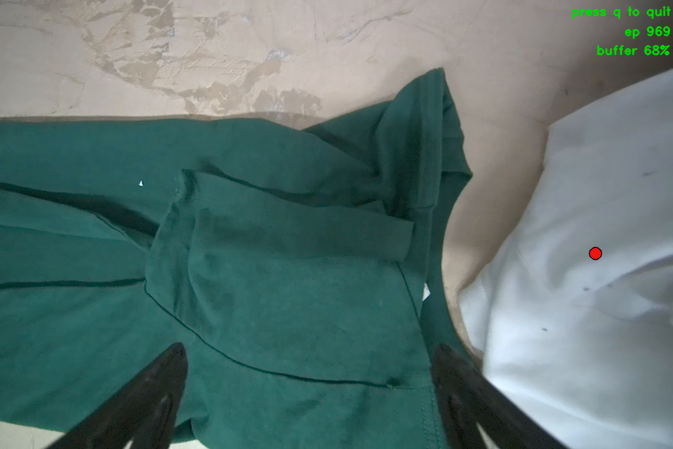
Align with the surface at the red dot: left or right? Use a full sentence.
Aligning the TCP with the surface at the red dot requires a shift to the right.
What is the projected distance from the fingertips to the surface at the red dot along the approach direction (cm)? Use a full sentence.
For the fingertips to be even with the surface at the red dot, the arm must advance 4.0 centimeters.
